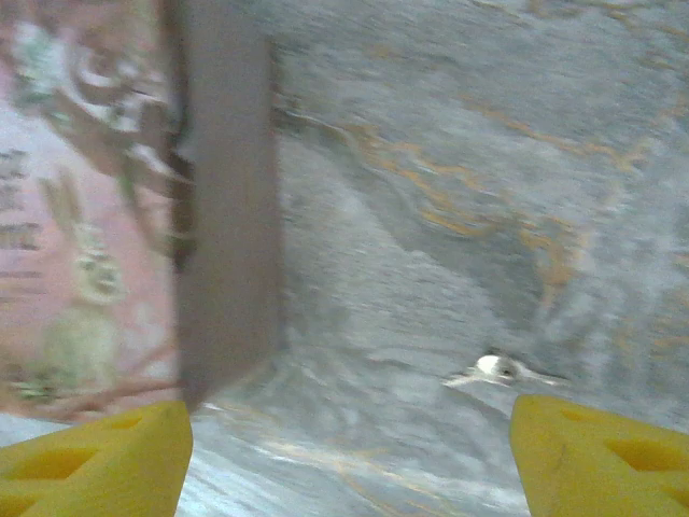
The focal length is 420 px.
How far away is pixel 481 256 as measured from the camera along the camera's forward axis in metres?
0.189

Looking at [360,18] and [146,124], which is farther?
[360,18]

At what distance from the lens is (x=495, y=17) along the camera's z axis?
180 millimetres

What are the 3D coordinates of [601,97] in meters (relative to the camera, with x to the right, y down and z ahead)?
(0.104, -0.066, 0.170)

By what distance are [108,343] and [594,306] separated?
0.192m

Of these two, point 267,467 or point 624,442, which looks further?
point 267,467

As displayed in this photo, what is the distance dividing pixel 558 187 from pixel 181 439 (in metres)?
0.167

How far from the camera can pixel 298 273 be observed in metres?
0.218

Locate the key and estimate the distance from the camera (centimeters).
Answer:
(497, 371), 18.9 centimeters

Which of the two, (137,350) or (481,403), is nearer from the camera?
(137,350)

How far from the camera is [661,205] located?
6.51 inches

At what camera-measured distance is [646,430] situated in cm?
7.1

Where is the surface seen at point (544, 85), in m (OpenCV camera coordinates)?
(0.084, -0.073, 0.176)

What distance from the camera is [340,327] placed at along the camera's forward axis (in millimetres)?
212

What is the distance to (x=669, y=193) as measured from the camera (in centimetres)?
16.4

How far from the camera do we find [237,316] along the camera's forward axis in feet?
0.586

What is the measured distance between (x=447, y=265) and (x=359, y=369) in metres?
0.068

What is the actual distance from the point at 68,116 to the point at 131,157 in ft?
0.109
